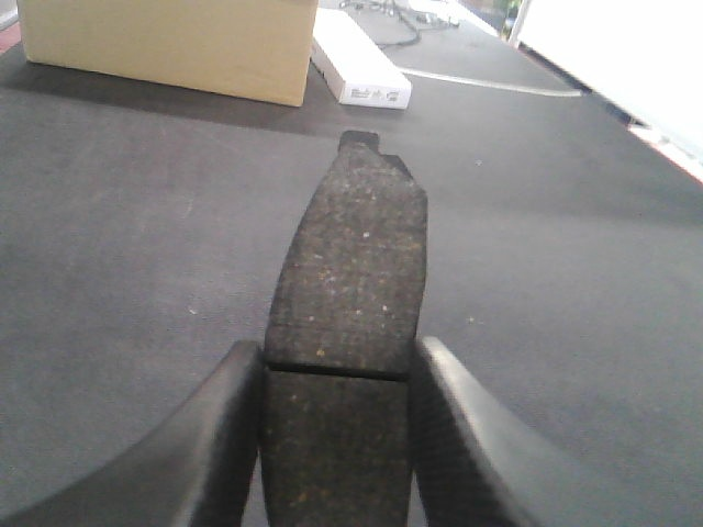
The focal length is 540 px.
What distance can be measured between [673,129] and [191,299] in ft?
3.473

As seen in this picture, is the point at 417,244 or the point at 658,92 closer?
the point at 417,244

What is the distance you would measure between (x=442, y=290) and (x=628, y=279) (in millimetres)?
256

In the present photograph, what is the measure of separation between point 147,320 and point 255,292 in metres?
0.099

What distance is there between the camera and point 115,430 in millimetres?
368

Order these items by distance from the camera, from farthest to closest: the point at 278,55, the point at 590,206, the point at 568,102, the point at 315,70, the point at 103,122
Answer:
the point at 568,102, the point at 315,70, the point at 278,55, the point at 590,206, the point at 103,122

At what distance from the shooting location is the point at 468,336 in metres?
0.515

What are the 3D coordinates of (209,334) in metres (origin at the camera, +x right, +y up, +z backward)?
(-0.107, -0.079, -0.456)

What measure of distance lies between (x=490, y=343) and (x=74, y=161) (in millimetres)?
505

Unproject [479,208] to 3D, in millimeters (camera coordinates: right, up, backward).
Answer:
(193, 43, -742)

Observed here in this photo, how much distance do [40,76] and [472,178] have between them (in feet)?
2.189

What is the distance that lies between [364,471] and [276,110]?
825mm

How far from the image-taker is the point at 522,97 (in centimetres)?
122.9

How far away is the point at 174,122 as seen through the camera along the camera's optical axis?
30.86 inches

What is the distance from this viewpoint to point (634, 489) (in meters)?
0.408

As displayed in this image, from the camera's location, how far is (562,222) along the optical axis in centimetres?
75.3

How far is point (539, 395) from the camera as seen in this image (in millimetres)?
469

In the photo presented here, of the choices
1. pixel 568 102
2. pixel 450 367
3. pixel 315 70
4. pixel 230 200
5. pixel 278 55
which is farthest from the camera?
pixel 568 102

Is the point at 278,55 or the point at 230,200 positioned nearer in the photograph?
the point at 230,200

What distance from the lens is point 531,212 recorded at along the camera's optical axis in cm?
76.1

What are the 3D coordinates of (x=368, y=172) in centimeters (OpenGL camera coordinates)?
(0.8, 1.6, -13.3)

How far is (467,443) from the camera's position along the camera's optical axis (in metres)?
0.084

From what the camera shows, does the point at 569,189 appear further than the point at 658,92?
No
